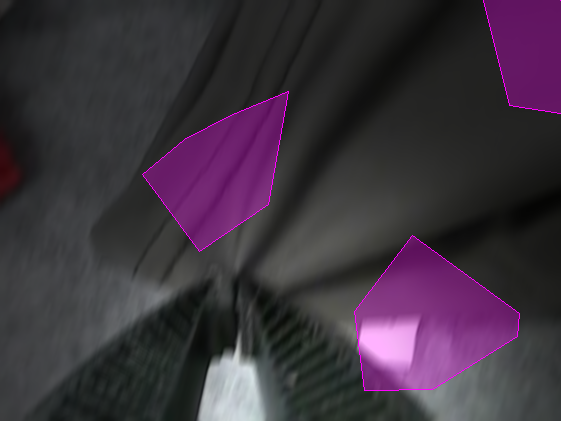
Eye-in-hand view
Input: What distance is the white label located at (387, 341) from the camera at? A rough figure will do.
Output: ~15 centimetres
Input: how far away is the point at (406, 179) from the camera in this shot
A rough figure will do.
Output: ~13 centimetres
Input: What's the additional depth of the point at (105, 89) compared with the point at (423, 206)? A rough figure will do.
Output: ~2 centimetres
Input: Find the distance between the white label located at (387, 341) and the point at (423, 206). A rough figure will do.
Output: ~4 centimetres
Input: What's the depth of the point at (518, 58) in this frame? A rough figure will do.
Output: ~13 centimetres
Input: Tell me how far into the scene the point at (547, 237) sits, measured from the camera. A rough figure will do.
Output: ~14 centimetres
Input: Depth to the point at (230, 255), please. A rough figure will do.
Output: ~14 centimetres
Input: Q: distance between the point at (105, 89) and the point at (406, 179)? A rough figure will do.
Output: ~9 centimetres
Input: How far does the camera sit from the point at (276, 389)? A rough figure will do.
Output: ~9 centimetres
